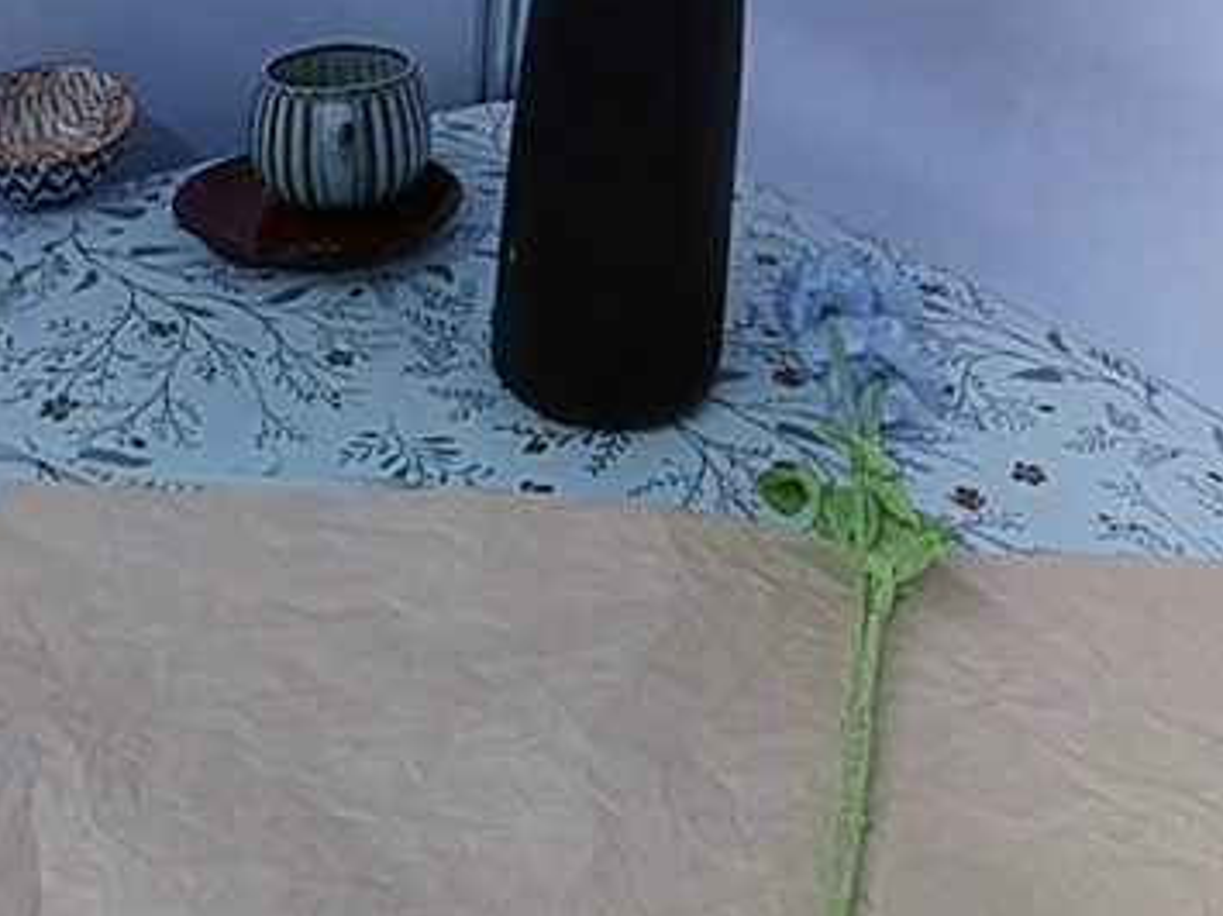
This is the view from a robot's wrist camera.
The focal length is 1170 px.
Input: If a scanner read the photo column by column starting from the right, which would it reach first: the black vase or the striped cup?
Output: The black vase.
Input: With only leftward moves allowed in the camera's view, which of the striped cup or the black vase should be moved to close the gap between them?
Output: The black vase.
